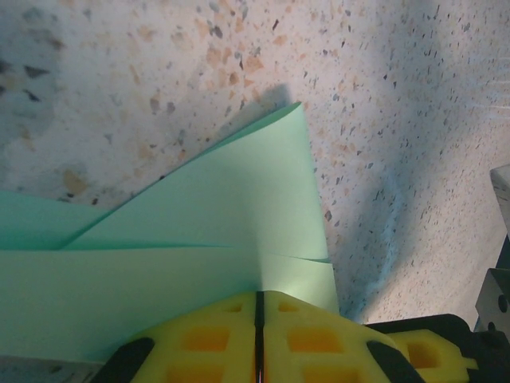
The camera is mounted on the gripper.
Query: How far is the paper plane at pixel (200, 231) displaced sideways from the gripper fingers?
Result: 0.5 inches left
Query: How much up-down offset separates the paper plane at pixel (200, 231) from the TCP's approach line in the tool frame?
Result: 1.2 inches up
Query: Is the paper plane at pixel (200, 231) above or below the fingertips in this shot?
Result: above
